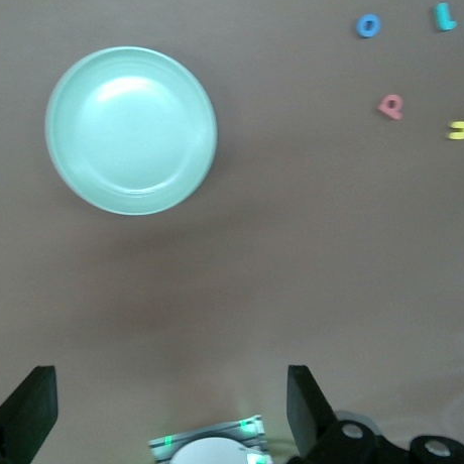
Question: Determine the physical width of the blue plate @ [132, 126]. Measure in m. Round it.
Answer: 0.20m

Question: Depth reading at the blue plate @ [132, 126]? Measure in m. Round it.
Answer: 0.48m

